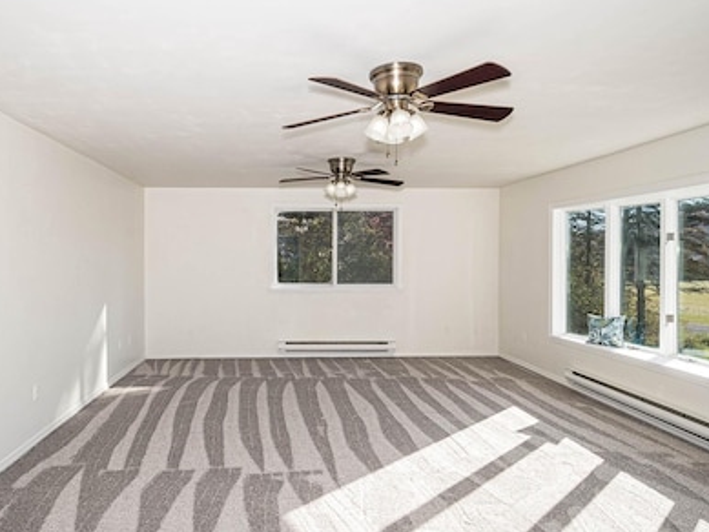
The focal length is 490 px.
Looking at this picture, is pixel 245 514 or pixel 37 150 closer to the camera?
pixel 245 514

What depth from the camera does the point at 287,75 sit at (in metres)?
2.60

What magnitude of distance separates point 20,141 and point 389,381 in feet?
15.0

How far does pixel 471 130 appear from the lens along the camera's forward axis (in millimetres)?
4038

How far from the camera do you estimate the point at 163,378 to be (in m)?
5.74

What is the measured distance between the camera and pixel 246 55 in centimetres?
230

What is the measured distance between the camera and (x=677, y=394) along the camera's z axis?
459 centimetres

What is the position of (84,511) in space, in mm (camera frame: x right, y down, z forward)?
(-1558, 1409, 2636)

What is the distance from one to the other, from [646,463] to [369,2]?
3687mm

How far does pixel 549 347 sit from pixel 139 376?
506cm

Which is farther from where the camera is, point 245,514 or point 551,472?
point 551,472

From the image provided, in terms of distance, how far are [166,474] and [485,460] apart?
7.47 feet

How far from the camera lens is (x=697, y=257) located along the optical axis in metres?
4.65

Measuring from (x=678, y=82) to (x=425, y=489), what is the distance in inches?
112

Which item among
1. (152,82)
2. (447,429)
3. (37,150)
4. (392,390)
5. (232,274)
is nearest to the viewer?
(152,82)

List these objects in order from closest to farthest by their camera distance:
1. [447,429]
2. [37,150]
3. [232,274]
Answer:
[37,150], [447,429], [232,274]

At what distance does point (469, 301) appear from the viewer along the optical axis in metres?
7.66

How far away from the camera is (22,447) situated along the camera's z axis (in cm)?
334

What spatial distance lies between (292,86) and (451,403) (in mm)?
3660

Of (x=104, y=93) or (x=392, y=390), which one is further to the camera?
(x=392, y=390)

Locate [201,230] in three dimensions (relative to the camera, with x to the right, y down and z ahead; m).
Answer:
(-2.28, -0.53, 6.91)

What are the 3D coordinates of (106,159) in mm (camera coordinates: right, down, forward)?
(-2574, -1105, 4679)

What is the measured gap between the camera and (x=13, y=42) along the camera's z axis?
2.00m
